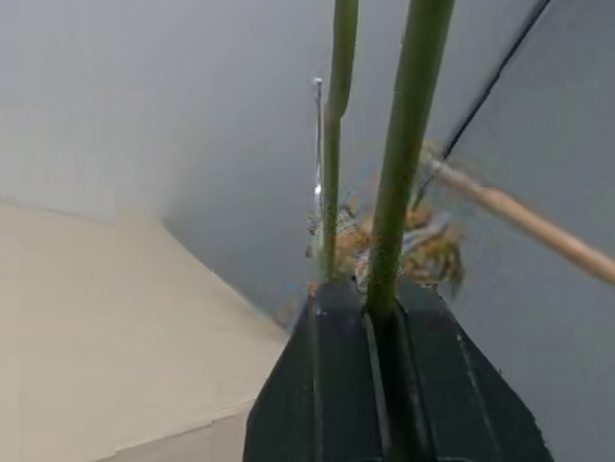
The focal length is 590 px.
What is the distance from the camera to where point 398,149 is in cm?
7.1

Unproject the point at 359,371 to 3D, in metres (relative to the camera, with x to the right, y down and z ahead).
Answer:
(0.006, 0.017, 0.070)

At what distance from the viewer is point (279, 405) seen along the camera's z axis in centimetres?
6.8

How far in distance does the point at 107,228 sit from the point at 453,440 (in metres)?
0.81

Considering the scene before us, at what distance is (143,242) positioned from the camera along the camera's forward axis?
0.85m

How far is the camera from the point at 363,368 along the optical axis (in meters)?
0.07

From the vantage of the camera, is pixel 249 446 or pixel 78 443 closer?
pixel 249 446

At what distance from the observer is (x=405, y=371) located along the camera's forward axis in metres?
0.07

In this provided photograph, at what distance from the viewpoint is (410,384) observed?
6.8cm

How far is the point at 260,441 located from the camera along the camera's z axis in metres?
0.06

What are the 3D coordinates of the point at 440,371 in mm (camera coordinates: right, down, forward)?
(16, 17, 69)

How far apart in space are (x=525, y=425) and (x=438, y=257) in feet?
2.67

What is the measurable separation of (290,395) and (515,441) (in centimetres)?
2.6

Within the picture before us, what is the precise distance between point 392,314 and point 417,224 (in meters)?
0.73

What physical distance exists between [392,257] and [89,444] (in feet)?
1.27

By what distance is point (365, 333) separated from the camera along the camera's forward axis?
3.02 inches

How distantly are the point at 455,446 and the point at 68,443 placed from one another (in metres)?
0.39

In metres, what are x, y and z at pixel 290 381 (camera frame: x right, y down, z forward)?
(-0.002, 0.019, 0.072)

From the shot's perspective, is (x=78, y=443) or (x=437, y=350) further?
(x=78, y=443)

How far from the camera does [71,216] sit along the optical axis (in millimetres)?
776
